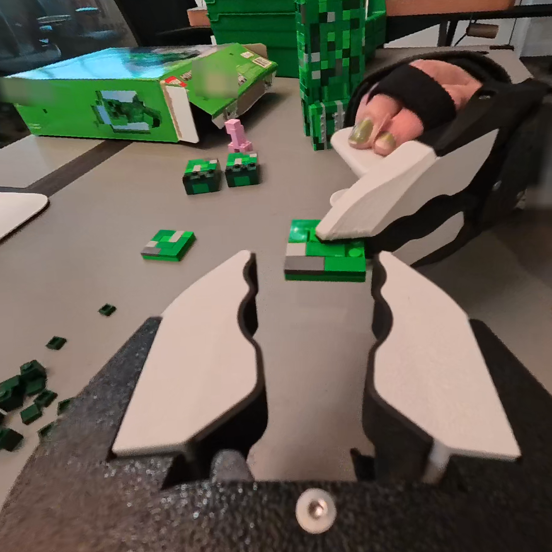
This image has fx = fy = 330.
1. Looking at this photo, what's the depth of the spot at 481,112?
12.6 cm
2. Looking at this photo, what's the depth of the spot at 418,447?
6.2 cm
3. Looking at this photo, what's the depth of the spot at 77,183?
41.3 cm
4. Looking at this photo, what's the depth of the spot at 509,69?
54.1 cm
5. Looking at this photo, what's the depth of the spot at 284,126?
47.7 cm
